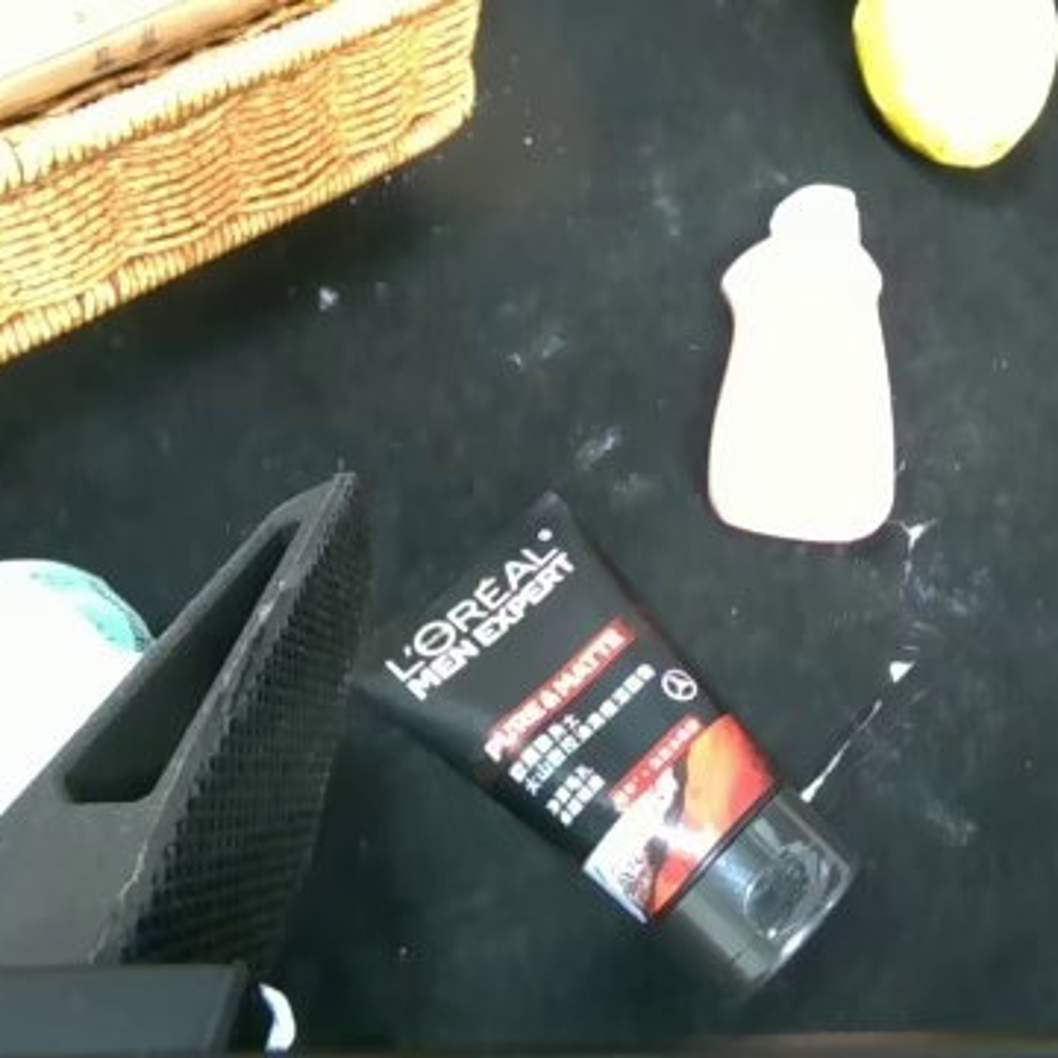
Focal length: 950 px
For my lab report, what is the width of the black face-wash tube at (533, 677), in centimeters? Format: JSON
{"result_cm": 5.1}
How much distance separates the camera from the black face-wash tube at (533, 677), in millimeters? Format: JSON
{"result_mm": 236}
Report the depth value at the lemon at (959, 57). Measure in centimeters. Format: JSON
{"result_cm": 31.5}
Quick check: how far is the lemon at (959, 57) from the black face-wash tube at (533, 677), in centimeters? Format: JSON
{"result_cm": 24.8}
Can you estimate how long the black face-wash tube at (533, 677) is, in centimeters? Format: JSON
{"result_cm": 12.3}
